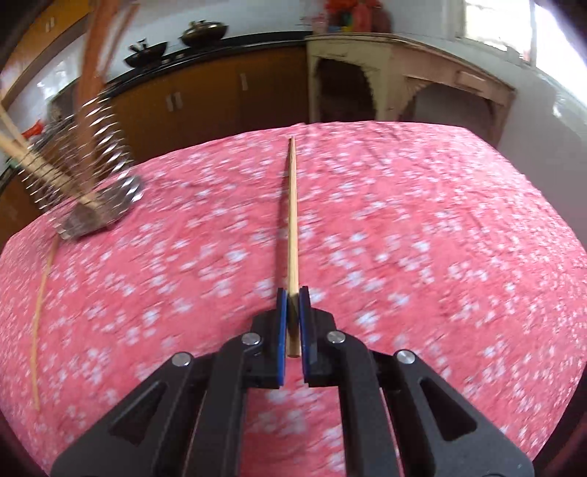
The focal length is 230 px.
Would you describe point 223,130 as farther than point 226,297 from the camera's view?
Yes

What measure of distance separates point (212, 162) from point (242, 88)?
1.10m

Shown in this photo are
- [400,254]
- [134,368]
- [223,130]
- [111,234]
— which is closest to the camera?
[134,368]

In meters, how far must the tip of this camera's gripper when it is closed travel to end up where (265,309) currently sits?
0.02

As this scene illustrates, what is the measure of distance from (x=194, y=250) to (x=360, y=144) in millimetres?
240

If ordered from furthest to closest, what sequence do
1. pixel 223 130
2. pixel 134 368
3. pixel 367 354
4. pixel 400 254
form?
pixel 223 130 → pixel 400 254 → pixel 134 368 → pixel 367 354

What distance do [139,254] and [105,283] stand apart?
0.146ft

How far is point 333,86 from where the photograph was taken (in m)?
1.07

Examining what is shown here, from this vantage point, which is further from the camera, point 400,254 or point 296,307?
point 400,254

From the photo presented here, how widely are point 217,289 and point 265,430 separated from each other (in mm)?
94

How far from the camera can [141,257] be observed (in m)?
0.16

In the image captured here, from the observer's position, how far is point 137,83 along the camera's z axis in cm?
77.5

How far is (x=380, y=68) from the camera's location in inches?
18.55

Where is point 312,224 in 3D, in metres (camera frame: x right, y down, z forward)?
(0.016, -0.012, 0.179)

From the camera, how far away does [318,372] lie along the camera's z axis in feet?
0.22

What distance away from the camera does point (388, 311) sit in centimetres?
12.7

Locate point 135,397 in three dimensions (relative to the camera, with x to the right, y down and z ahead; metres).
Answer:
(-0.049, 0.049, 0.044)

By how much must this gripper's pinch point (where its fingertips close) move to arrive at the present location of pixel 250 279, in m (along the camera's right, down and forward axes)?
(-0.029, -0.010, 0.018)

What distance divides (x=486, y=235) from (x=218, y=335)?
0.25 metres

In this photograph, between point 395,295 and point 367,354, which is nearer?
point 367,354

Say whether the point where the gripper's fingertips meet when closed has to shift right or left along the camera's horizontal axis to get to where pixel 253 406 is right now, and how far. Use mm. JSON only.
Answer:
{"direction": "left", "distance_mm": 22}

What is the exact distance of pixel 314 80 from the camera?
3.337 ft

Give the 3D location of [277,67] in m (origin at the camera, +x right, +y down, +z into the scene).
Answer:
(-0.085, -0.955, 0.986)

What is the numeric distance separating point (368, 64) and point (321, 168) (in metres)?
0.59

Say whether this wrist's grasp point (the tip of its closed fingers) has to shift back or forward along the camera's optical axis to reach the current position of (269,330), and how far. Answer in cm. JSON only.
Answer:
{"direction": "back", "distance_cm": 4.1}

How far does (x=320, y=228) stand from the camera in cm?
17.5

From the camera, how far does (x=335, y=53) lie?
66.5 centimetres
